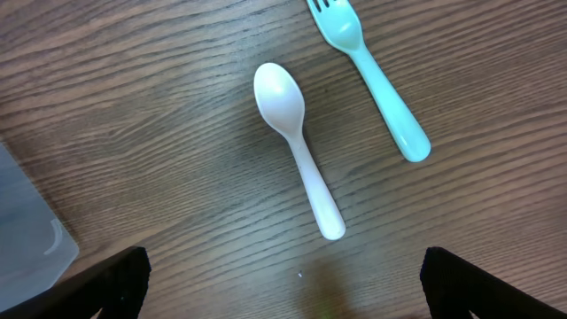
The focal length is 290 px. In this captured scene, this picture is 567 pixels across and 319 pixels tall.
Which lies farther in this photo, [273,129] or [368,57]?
[273,129]

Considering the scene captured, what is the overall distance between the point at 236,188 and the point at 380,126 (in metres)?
0.13

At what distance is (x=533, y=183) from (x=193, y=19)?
30.8 centimetres

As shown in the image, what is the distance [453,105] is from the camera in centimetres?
22.1

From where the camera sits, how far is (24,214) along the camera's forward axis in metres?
0.24

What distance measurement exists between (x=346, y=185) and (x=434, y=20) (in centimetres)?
13.7

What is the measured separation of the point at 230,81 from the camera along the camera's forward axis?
21.1 cm

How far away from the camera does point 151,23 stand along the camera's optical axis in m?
0.20

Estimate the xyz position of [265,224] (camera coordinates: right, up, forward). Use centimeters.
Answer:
(-1.4, -5.9, 25.5)

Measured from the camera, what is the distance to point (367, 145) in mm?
231

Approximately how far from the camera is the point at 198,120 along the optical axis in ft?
0.72

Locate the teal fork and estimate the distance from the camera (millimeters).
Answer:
[378,81], 204 millimeters

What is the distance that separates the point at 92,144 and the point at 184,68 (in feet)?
0.32

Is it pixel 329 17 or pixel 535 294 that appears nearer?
pixel 329 17

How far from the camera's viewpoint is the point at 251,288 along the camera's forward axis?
0.916ft

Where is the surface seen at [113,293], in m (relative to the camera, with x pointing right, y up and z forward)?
(-0.046, -0.037, 0.078)

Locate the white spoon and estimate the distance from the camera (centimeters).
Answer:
(298, 151), 22.4 centimeters

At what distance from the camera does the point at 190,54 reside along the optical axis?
0.20 meters

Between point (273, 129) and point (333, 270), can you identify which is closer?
point (273, 129)
